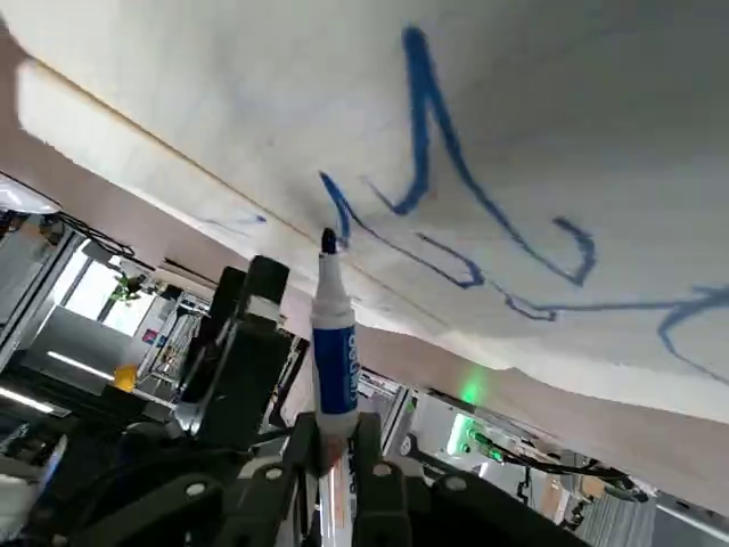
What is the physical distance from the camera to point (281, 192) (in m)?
0.12

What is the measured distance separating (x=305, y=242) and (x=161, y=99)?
0.07 metres

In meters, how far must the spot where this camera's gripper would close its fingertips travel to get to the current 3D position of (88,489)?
0.14

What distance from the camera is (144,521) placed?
0.299 feet

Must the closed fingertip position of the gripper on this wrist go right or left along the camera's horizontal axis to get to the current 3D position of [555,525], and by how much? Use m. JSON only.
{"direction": "right", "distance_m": 0.046}

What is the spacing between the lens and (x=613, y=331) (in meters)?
0.11

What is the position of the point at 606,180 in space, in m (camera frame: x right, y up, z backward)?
(0.034, 0.014, -0.063)

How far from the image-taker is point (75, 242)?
128.5cm

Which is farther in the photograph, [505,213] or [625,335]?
[625,335]

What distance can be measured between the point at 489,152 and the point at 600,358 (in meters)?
0.10

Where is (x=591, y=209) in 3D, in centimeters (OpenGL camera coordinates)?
(3.6, 1.1, -7.0)

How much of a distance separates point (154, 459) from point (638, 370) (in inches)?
8.38

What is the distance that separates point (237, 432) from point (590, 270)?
0.582 ft

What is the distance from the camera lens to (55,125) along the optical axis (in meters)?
0.14

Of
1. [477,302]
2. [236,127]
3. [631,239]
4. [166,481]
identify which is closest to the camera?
[631,239]

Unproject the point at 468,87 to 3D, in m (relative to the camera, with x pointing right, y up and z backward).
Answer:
(0.014, 0.025, -0.058)

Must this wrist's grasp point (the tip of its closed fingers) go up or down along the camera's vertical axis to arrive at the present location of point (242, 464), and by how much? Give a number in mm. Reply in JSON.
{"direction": "down", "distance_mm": 48}

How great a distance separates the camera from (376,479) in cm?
10.4

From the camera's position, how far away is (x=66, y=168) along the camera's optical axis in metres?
0.30

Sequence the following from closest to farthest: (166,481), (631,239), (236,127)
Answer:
(631,239) → (236,127) → (166,481)

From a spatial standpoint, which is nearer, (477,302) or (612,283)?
(612,283)

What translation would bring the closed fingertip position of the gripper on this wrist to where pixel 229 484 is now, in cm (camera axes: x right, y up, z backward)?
(-6.3, -5.5, -7.4)

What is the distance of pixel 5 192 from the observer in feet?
1.93

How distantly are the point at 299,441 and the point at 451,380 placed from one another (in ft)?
1.39

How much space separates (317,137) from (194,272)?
2.327ft

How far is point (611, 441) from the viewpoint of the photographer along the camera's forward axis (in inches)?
14.78
